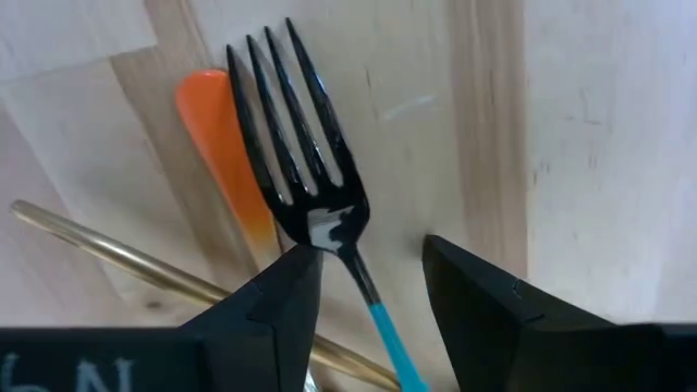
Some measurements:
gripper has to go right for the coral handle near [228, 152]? No.
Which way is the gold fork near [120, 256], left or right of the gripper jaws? Compared with the jaws, the gold fork near [120, 256] is off to the left.
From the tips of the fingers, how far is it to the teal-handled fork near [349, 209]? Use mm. The Euclidean distance from the gripper fingertips to the teal-handled fork near [349, 209] is 23 mm.
